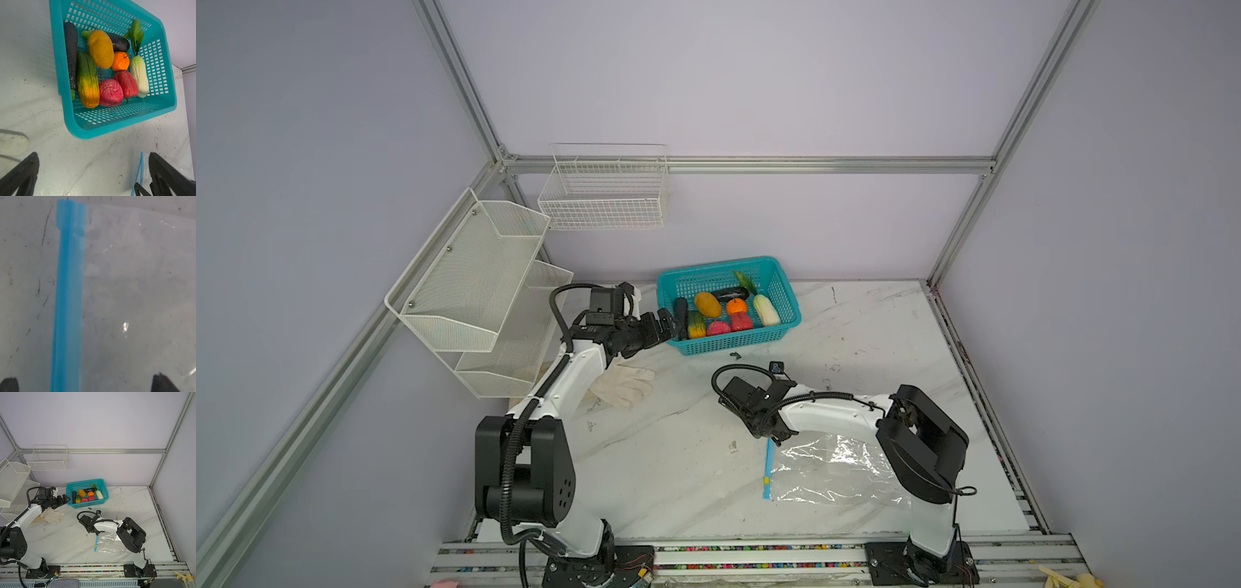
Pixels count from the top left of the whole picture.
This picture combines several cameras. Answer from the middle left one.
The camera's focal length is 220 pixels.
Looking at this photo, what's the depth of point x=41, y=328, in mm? 124 mm
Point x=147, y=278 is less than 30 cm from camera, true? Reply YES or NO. YES
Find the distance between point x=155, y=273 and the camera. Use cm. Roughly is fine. 14 cm
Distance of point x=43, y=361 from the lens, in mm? 126 mm
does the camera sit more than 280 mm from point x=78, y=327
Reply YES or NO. NO
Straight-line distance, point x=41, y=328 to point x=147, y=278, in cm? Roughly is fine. 7 cm
